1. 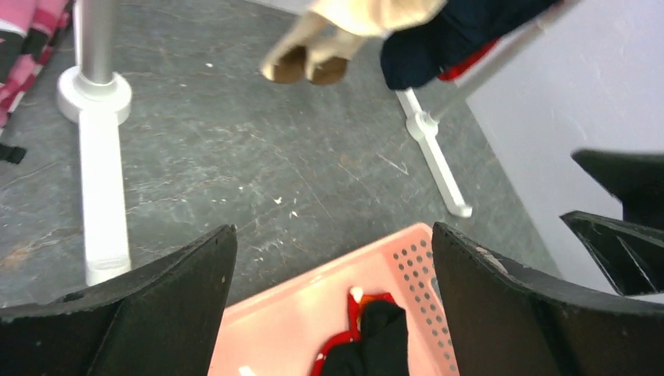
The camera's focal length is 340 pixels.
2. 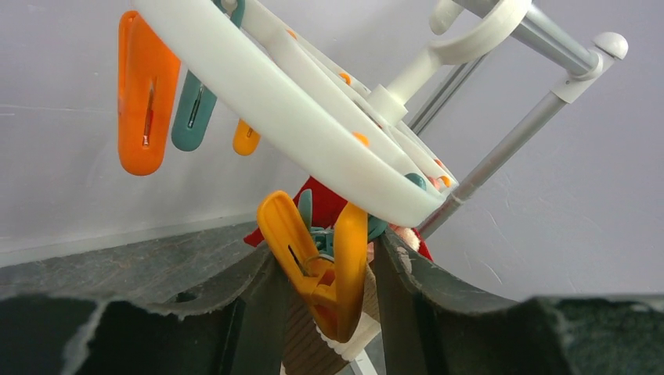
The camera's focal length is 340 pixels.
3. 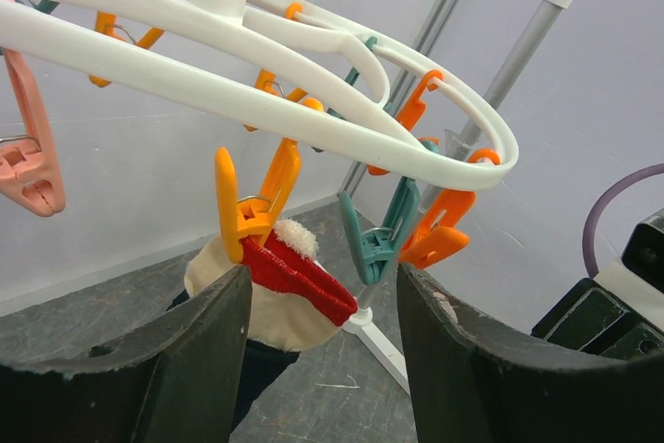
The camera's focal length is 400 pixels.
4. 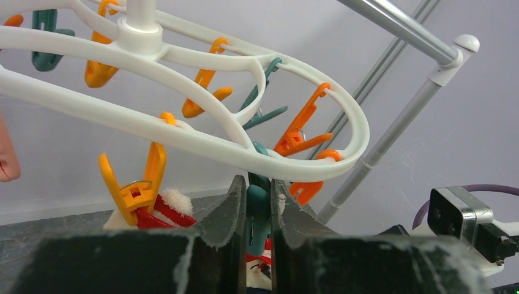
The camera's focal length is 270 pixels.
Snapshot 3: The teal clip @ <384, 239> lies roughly 0.044 m from the fingertips.
